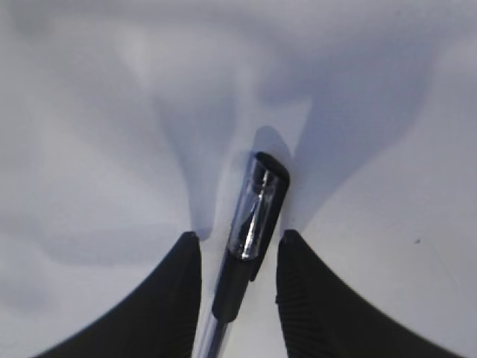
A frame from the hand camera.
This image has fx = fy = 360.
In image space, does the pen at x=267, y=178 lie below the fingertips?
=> no
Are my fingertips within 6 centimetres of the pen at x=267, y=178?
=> yes
